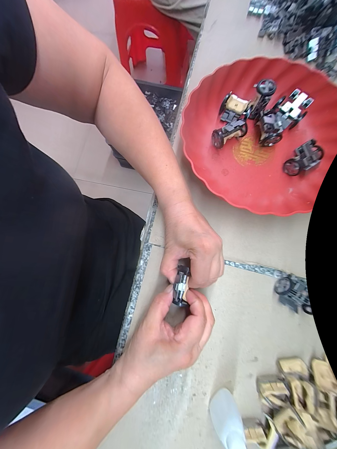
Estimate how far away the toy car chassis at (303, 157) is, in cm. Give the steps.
Endpoints: (283, 172), (322, 148)
Real span ~ 7.1 cm
Apparent span = sqrt((322 - 283)**2 + (172 - 148)**2) = 46 px
Focal length ~ 170 px
Depth = focal length * real span / apparent span = 170 * 7.1 / 46 = 26.2 cm
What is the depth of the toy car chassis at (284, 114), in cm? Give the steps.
Endpoints: (258, 142), (308, 95)
Real span ~ 11.1 cm
Apparent span = sqrt((308 - 258)**2 + (142 - 95)**2) = 69 px
Depth = focal length * real span / apparent span = 170 * 11.1 / 69 = 27.3 cm
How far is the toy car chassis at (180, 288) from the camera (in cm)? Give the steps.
Endpoints: (182, 264), (179, 307)
Real span ~ 5.4 cm
Apparent span = sqrt((182 - 179)**2 + (307 - 264)**2) = 43 px
Depth = focal length * real span / apparent span = 170 * 5.4 / 43 = 21.3 cm
